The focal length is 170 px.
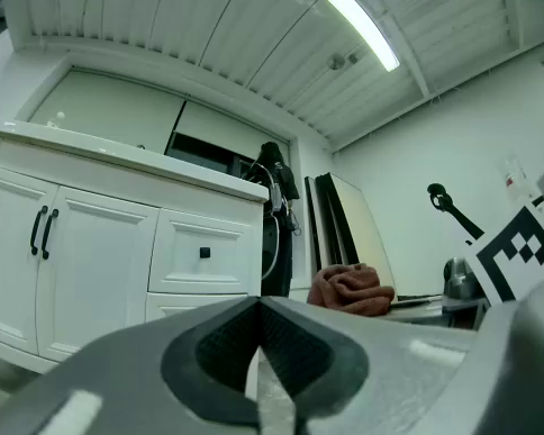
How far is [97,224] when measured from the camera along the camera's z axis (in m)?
0.298

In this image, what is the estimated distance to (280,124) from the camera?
238.3 centimetres

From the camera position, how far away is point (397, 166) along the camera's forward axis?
2.232m

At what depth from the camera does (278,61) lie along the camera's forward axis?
1658 millimetres

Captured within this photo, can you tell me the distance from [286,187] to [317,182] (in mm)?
1168

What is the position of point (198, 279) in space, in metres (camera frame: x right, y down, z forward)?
(-0.203, 0.176, 0.432)

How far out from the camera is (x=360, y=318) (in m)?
0.076

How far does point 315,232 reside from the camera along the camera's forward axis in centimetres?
206.9

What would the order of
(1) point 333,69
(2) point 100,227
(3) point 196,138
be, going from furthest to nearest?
(3) point 196,138 → (1) point 333,69 → (2) point 100,227

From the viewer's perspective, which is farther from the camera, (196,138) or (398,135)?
(398,135)

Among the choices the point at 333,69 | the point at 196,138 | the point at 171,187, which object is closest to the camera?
the point at 171,187

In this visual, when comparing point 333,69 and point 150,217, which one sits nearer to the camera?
point 150,217

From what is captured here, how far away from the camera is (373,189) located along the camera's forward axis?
2.488 meters

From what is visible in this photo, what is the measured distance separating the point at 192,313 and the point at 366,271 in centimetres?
14.9

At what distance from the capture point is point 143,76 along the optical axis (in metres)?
1.395

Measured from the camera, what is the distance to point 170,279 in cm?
38.4

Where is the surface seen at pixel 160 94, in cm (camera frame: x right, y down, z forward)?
(-139.9, -157.8, 158.7)

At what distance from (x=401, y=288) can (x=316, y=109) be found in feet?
9.491

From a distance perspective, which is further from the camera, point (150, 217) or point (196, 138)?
point (196, 138)

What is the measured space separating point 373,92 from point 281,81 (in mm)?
1355

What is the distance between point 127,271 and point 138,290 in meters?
0.056

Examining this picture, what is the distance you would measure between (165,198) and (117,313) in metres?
0.333

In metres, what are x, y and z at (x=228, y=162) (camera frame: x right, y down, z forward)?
(-0.552, -0.714, 2.067)
